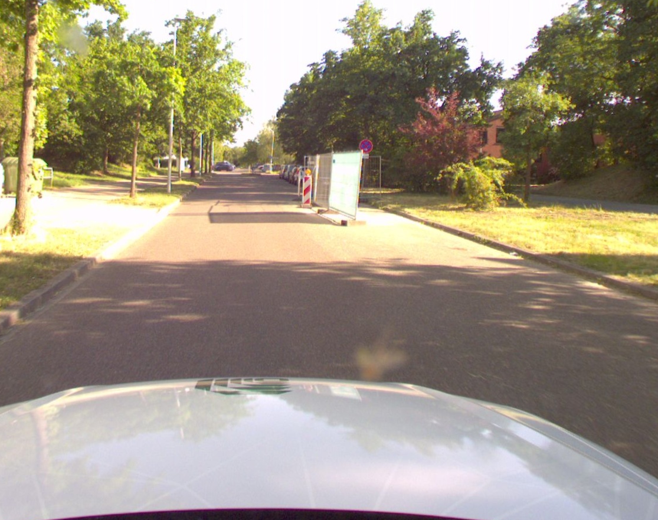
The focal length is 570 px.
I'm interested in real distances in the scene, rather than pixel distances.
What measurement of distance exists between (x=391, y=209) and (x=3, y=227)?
1387 cm

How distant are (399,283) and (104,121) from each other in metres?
43.3

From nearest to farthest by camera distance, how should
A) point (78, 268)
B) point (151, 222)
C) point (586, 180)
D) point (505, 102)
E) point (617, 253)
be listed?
point (78, 268)
point (617, 253)
point (151, 222)
point (505, 102)
point (586, 180)

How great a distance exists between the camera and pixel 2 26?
29.6ft

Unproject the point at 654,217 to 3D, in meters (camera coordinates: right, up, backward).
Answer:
(10.29, 1.55, -20.65)

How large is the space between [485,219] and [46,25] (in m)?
13.2

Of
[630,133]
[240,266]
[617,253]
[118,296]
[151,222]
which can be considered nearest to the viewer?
[118,296]

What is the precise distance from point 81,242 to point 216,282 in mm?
3900

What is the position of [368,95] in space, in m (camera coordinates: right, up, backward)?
(2.10, 9.30, -32.54)

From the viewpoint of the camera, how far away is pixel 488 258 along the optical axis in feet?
35.5

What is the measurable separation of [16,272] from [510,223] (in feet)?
42.2

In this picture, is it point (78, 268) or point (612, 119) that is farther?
point (612, 119)

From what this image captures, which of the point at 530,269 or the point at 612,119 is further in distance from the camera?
the point at 612,119

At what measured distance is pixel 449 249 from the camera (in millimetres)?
11742

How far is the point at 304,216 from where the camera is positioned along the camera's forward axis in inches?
680

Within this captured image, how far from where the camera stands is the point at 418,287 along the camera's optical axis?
7766mm

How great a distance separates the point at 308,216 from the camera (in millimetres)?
17272

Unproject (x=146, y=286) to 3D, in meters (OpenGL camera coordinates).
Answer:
(-2.40, -0.35, -7.27)

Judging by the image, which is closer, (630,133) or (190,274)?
(190,274)

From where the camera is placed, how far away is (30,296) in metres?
6.16

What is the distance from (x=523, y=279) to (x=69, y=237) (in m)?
7.86

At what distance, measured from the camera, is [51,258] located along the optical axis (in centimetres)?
833

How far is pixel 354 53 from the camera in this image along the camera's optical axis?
3327cm
